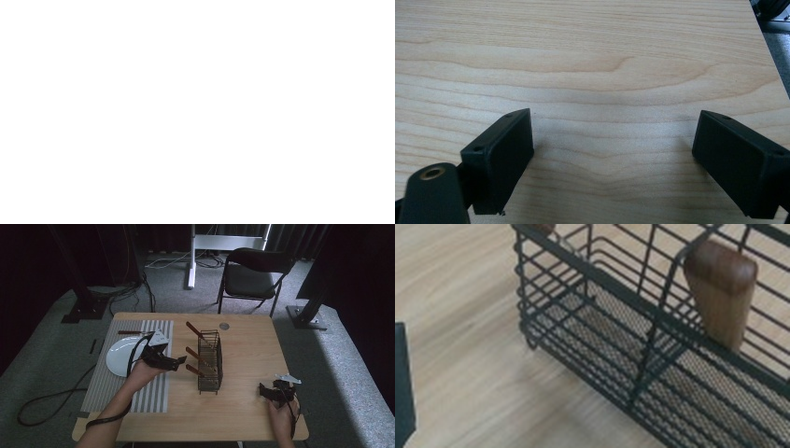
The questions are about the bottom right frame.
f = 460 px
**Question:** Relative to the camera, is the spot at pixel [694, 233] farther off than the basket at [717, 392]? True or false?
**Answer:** true

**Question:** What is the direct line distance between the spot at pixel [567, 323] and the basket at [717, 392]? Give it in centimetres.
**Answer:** 11.9

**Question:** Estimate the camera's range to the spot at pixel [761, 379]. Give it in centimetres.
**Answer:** 17.1

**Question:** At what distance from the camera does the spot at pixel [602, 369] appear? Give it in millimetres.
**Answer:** 309

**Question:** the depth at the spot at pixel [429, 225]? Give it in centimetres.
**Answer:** 41.1

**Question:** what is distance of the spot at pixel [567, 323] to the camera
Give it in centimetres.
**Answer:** 34.5

